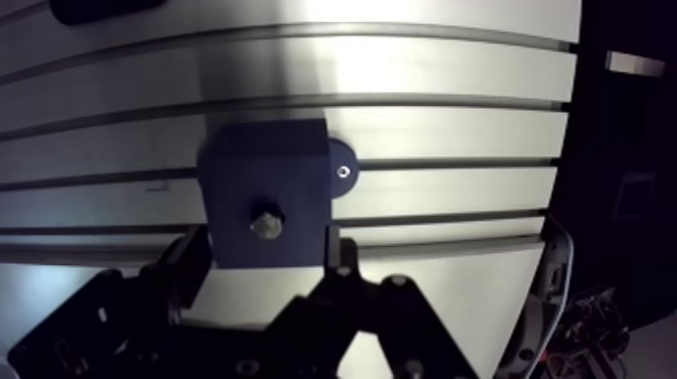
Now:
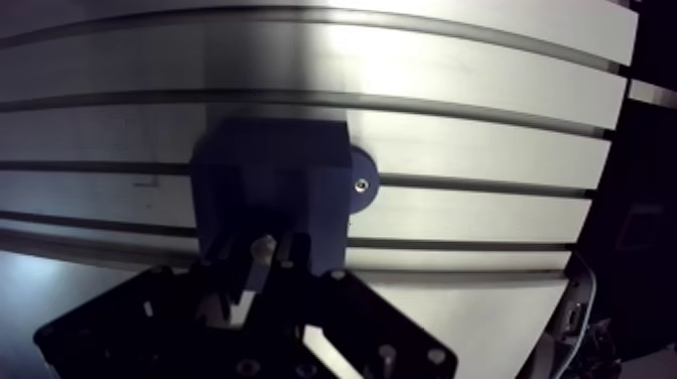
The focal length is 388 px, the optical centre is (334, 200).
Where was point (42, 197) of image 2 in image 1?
[62, 210]
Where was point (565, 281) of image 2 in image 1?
[542, 244]
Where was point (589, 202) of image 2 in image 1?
[555, 169]
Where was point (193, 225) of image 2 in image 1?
[205, 221]
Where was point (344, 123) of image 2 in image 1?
[322, 119]
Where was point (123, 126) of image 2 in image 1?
[133, 140]
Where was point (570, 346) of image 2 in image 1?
[556, 305]
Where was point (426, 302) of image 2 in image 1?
[414, 272]
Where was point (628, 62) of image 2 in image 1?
[576, 40]
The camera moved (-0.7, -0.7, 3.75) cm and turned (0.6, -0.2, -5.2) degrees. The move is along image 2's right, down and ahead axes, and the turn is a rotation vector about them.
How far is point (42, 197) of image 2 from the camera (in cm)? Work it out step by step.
Match in image 1: (62, 210)
Lens distortion: too large to triangulate
Depth by eye ~ 24.9 cm
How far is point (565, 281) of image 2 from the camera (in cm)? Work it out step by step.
Match in image 1: (542, 244)
Lens distortion: too large to triangulate
Depth by eye ~ 28.1 cm
